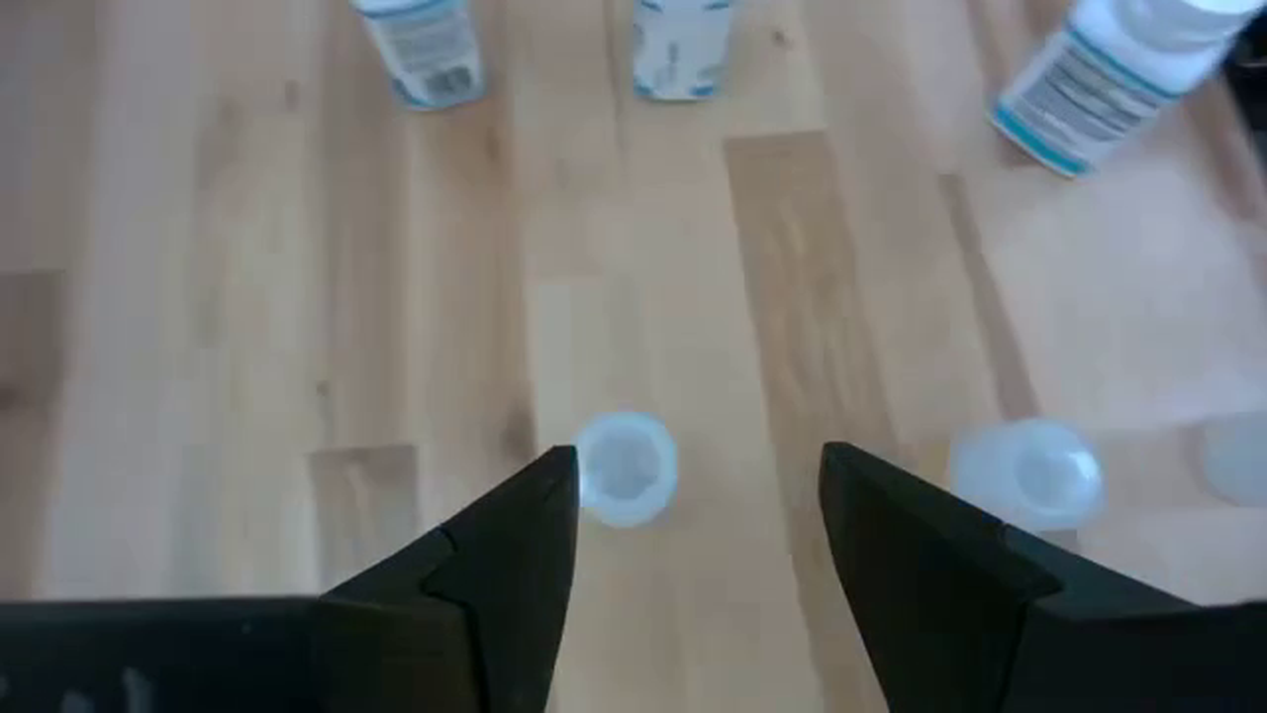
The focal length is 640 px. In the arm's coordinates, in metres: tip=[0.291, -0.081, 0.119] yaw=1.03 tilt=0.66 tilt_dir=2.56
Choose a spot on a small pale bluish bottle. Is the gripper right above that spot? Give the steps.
Small pale bluish bottle: at (420, 30)
Where the gripper would land: (657, 524)
Error right in the picture ≈ -0.088 m
Error up in the picture ≈ 0.169 m
Picture right, in the arm's axes = (cos(yaw), sin(yaw)) = (cos(1.03), sin(1.03)) = (0.515, 0.857)
Picture up, in the arm's axes = (-sin(yaw), cos(yaw)) = (-0.857, 0.515)
Move = error right × picture right + error up × picture up = -0.088 × (0.515, 0.857) + 0.169 × (-0.857, 0.515) = (-0.190, 0.012) m
Target = tip + move = (0.291, -0.081) + (-0.190, 0.012) = (0.101, -0.069) m
Length of the move = √((-0.190)² + 0.012²) = 0.190 m
Lined up (within 0.02 m)? 0.190 ≥ 0.02, so no
